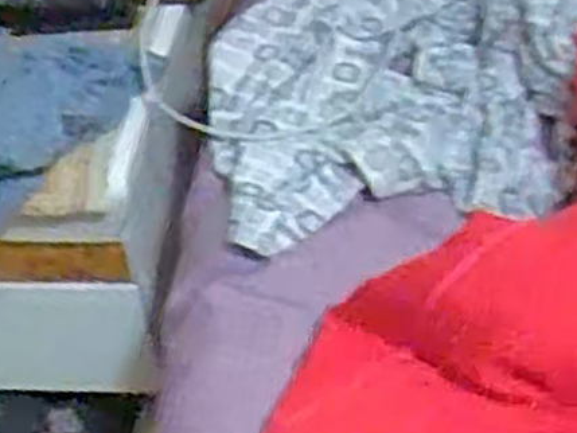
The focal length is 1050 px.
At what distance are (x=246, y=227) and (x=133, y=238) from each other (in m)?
0.14

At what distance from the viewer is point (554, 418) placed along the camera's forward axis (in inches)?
20.94

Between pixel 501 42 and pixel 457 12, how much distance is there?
47mm

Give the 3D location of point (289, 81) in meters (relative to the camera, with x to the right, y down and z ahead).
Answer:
(0.001, -0.096, 0.747)

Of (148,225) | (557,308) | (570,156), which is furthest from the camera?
(148,225)

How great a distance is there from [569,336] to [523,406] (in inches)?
1.70

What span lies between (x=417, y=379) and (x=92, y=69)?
1.172ft

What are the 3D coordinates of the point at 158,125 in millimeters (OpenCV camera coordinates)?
(-95, -66, 769)

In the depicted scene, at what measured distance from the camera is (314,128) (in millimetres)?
729

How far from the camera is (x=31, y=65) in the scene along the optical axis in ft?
2.58

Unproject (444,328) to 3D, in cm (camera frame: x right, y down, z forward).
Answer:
(8.3, 6.0, 55.7)

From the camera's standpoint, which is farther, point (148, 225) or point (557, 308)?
point (148, 225)

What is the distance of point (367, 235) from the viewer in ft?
2.29

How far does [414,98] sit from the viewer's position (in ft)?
2.46

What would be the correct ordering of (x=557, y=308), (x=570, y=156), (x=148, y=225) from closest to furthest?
1. (x=557, y=308)
2. (x=570, y=156)
3. (x=148, y=225)

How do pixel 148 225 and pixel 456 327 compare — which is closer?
pixel 456 327

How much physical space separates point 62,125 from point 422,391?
33.9 centimetres

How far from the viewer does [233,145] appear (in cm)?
73.9

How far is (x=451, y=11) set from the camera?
785mm

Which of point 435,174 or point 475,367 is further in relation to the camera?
point 435,174

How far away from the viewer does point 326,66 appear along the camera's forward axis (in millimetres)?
758

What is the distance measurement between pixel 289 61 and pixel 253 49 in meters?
0.03

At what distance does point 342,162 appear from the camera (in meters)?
0.71
